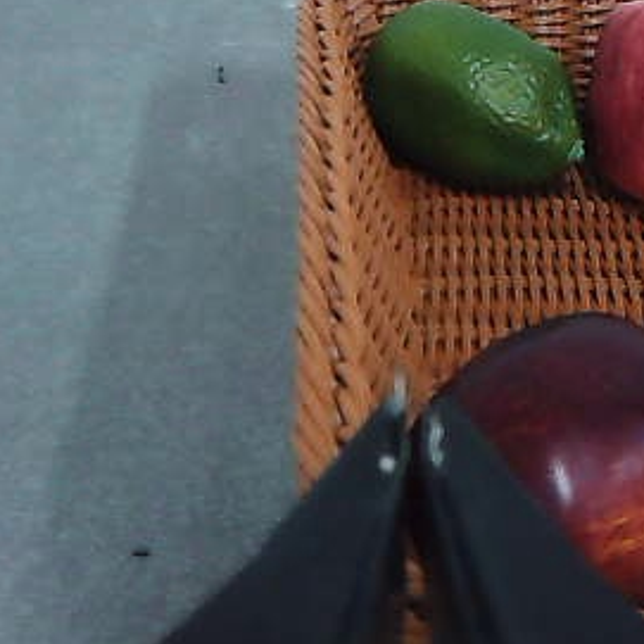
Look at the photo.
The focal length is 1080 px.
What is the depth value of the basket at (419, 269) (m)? Maybe 0.340 m.
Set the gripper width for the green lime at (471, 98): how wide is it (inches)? I'd put it at 2.2 in.
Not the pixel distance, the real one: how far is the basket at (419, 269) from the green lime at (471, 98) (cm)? approx 5.9 cm
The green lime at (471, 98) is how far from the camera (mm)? About 353 mm.
